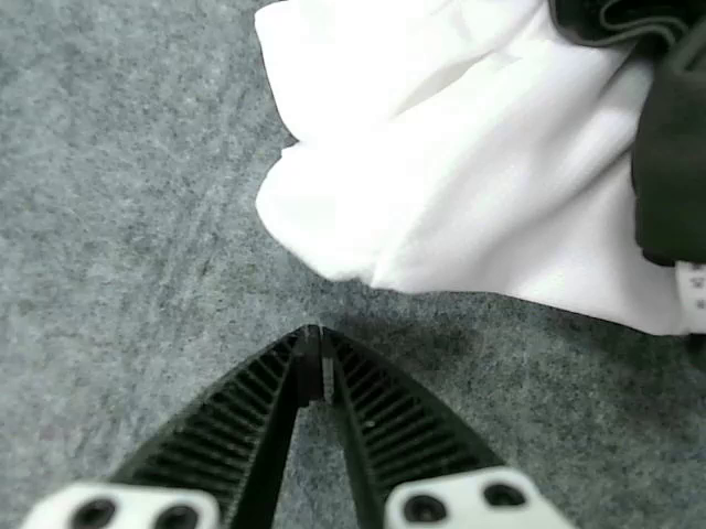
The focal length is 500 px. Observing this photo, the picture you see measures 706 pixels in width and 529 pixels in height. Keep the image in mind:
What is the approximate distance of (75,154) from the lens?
5.88 inches

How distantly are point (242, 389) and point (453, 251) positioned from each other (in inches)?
2.51

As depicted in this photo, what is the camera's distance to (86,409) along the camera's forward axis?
14.5 centimetres

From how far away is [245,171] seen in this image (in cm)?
14.5

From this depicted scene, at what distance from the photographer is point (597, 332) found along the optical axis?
0.14 m

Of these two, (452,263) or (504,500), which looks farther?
(452,263)

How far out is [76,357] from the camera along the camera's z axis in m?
0.14

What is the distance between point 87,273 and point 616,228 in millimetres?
147

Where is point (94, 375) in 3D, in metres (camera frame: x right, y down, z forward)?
(-0.070, 0.033, 0.143)

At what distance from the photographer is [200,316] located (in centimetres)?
14.2

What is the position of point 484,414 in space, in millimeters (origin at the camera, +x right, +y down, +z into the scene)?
(39, 43, 137)

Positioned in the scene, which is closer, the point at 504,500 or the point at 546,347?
the point at 504,500

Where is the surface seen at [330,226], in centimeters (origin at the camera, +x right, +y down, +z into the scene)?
(-0.3, -0.8, 13.4)

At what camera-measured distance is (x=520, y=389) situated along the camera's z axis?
0.14m

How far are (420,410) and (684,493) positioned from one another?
92mm

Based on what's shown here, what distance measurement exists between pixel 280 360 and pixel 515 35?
0.344 ft

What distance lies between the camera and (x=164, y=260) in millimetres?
146

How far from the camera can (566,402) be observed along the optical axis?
13.6 cm

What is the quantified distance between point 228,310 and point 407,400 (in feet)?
0.21

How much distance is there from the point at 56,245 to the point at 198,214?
0.04 meters
